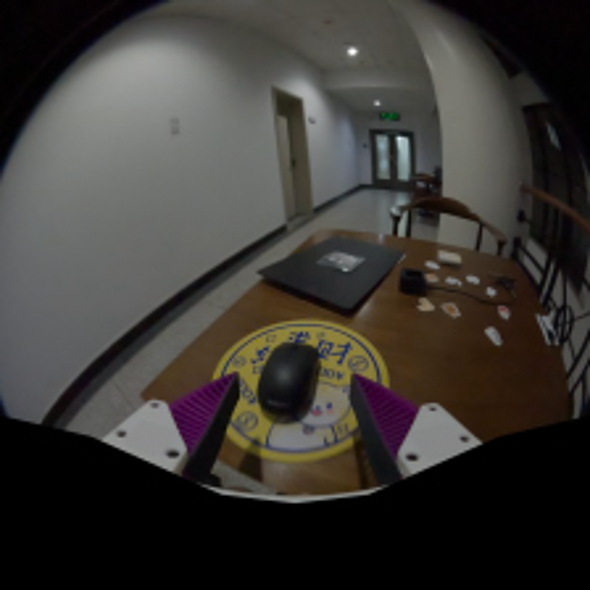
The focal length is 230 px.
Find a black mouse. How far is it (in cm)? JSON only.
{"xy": [288, 383], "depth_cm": 22.5}
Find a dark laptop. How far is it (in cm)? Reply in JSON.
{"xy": [338, 272], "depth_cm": 47.7}
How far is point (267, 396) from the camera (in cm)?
22.2
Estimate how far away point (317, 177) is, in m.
3.645
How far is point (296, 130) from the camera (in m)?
2.896
